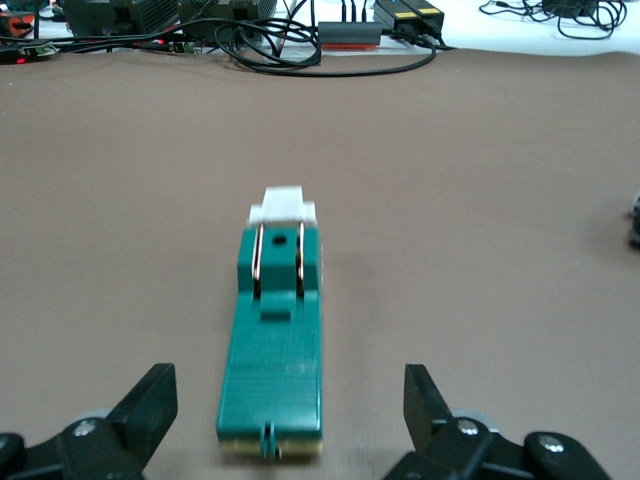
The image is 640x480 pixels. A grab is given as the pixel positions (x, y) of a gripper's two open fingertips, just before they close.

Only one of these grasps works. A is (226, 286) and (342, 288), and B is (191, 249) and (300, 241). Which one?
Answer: A

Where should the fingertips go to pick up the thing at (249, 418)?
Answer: [[220, 313], [341, 311]]

